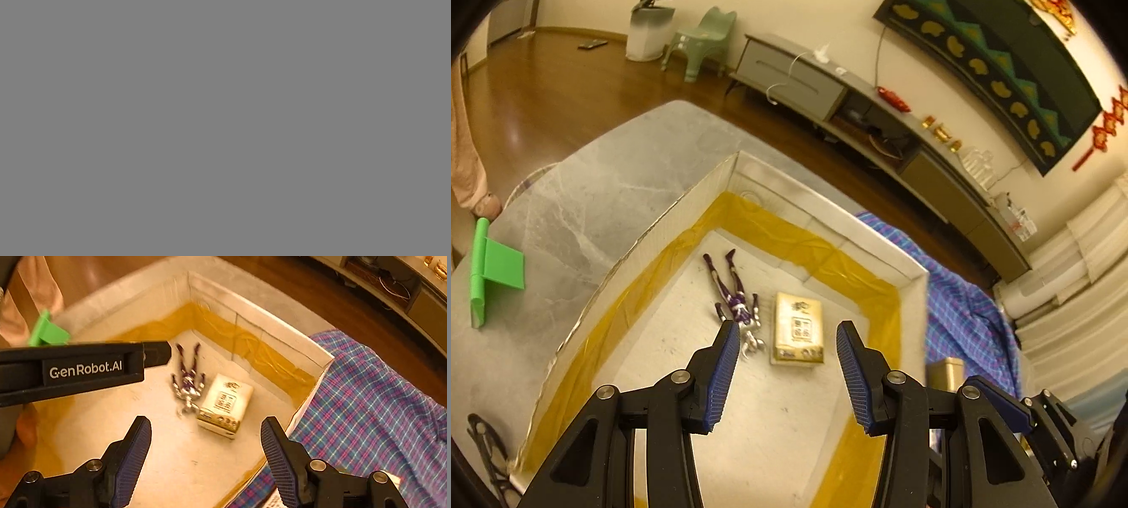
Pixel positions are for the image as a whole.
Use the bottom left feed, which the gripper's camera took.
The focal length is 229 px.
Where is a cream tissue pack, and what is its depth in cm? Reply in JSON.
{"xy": [225, 405], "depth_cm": 28.2}
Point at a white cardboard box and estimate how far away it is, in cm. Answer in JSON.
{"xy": [265, 325], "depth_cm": 25.4}
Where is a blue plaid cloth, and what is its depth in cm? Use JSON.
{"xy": [383, 426], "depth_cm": 27.3}
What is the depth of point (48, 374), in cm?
6.8
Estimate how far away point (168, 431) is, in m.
0.288
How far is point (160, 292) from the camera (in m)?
0.292
